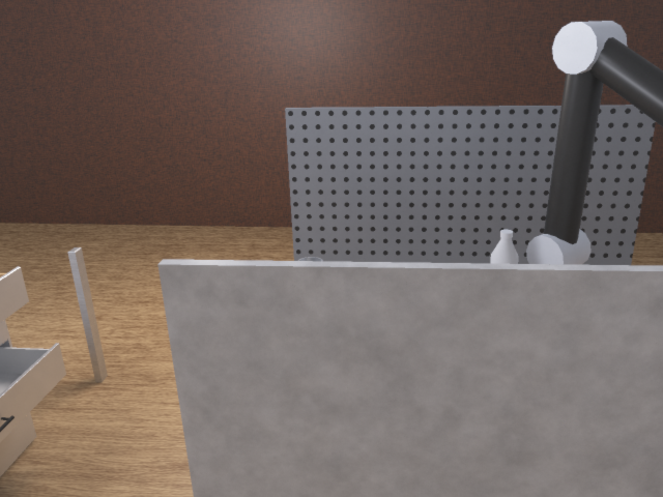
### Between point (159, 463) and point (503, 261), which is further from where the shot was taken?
Point (159, 463) is further.

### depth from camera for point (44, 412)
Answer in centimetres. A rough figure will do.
Around 248 cm.

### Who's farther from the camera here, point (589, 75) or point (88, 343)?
Looks like point (88, 343).

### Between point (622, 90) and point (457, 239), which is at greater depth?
Point (457, 239) is the more distant one.

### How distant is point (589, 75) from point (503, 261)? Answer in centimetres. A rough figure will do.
It's about 46 cm.

